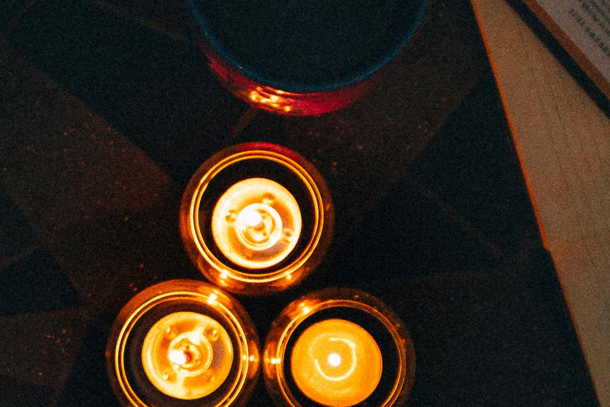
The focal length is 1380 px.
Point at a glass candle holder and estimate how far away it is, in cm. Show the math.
Position in the image: (256, 218)
Edges: (183, 234), (330, 200)
Size in pixels = √((330 - 183)² + (234 - 200)²) = 151 px
Actual size ≈ 5.9 cm
Distance from the camera = focal length · actual size / size in pixels = 1380 · 5.9 / 151 = 53.9 cm
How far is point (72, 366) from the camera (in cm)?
58.2
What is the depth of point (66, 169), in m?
0.587
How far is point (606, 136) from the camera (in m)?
0.566
